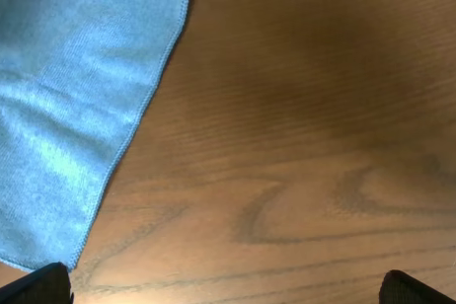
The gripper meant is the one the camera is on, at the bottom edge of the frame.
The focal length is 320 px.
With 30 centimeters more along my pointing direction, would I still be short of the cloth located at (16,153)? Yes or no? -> no
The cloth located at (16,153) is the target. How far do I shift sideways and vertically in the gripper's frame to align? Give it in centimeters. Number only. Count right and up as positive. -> (-17.5, -2.3)
